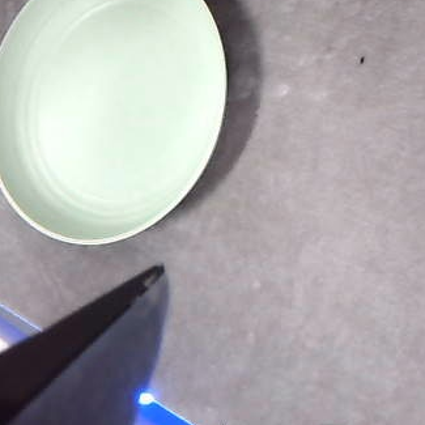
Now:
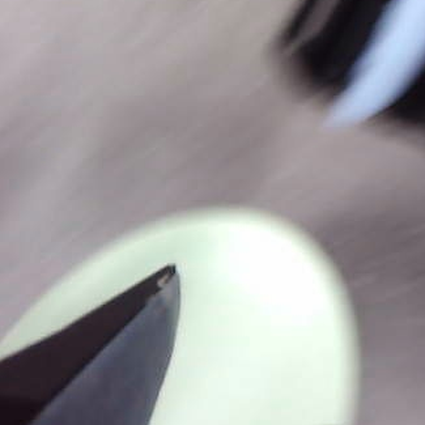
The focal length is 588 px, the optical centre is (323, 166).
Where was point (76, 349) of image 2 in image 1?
on the gripper
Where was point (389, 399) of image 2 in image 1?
[320, 221]
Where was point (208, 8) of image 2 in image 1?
out of view
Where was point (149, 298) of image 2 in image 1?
on the gripper
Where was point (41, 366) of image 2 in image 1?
on the gripper
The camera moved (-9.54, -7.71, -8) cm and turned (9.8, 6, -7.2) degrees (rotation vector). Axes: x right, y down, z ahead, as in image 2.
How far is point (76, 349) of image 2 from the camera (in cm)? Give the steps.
Match in image 1: it moves with the camera, so can't triangulate
Estimated depth ≈ 8.9 cm
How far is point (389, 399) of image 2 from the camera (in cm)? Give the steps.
Match in image 1: (320, 221)
Lens distortion: small
With the camera's turn undone = (320, 221) rotated by (-9.8, -6, 7.2) degrees = (243, 321)
Parallax in x = 243 − 389 = -146 px
Pixels from centre = 243 − 323 = -80 px
Depth = (focal length × move right − pixels from centre × move ahead) ÷ parallax = (588 × (-9.54) − (-80) × (-8)) ÷ (-146) = (-5609.52 − 640) ÷ (-146) = -6249.52 ÷ (-146) = 42.8 cm
